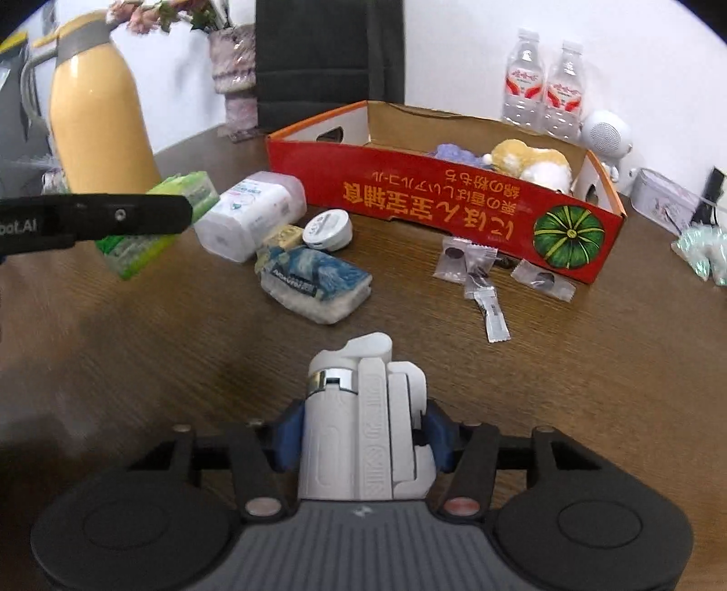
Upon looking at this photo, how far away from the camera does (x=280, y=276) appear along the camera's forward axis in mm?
222

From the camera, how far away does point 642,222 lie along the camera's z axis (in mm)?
339

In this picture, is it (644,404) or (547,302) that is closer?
(644,404)

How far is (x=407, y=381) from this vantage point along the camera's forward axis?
0.429 feet

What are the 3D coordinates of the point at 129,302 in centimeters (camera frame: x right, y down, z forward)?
(-19.8, -2.1, 23.3)

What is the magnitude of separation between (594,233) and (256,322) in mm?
253

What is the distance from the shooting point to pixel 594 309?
0.221m

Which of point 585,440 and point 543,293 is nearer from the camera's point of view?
point 585,440

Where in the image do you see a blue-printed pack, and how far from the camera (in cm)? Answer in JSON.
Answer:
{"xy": [314, 282], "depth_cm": 21.9}

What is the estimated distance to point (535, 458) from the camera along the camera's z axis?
7.3 cm

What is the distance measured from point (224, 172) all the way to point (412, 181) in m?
0.299

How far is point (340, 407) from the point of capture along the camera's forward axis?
12.1 centimetres

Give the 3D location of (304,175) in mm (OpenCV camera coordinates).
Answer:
(-58, -144, 295)

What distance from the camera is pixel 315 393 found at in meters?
0.128

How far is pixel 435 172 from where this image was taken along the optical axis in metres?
0.238

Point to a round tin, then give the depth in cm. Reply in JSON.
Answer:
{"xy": [327, 230], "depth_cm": 25.1}

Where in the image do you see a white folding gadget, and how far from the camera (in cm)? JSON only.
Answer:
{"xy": [345, 444], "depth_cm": 11.0}

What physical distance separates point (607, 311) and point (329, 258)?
8.66 inches

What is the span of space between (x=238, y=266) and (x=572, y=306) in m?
0.264

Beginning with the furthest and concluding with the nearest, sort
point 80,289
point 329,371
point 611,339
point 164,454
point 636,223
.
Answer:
point 636,223 → point 80,289 → point 611,339 → point 329,371 → point 164,454
